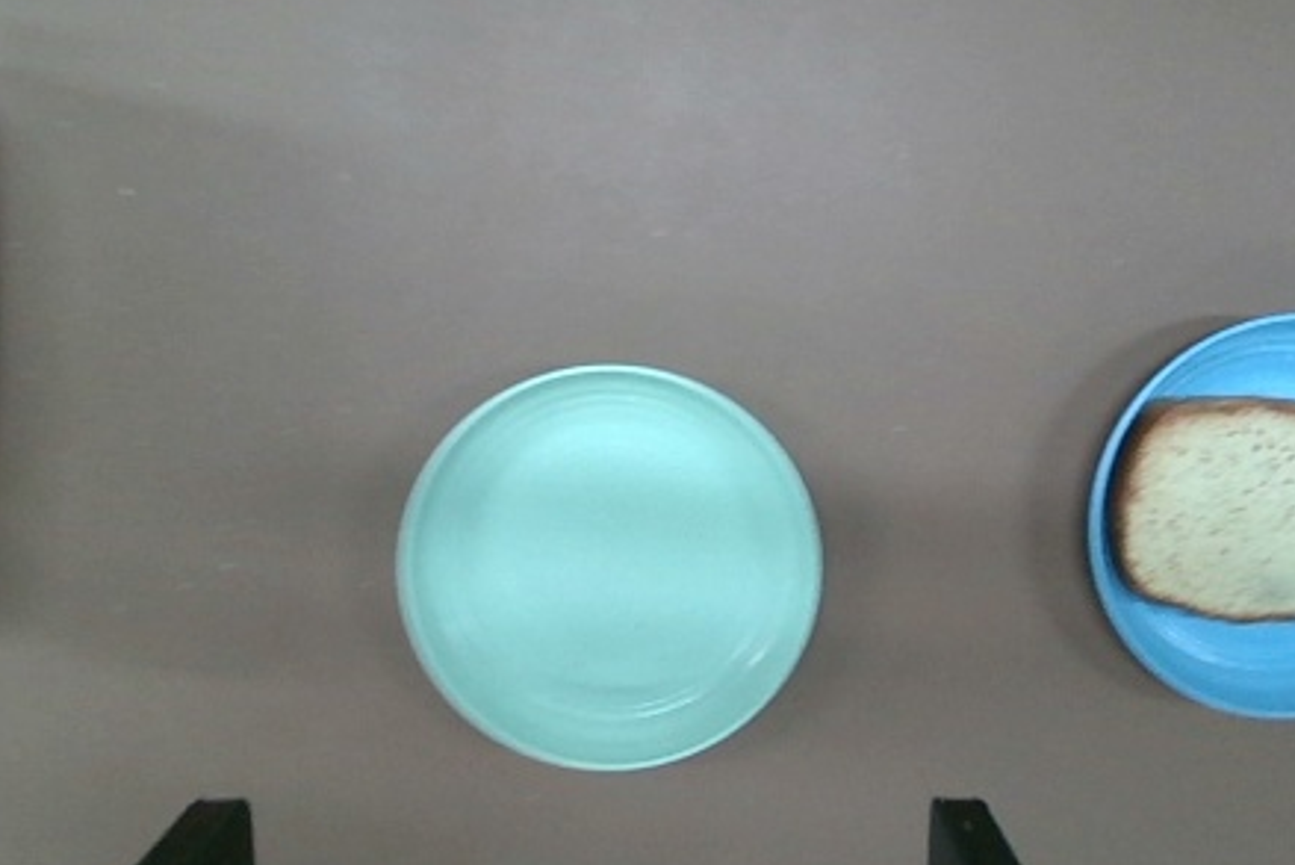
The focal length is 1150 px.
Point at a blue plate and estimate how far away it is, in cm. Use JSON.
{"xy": [1264, 671], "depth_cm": 56.2}
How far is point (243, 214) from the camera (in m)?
0.549
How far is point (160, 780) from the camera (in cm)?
58.1
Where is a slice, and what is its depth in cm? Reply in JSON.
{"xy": [1258, 509], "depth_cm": 54.0}
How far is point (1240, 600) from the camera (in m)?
0.546
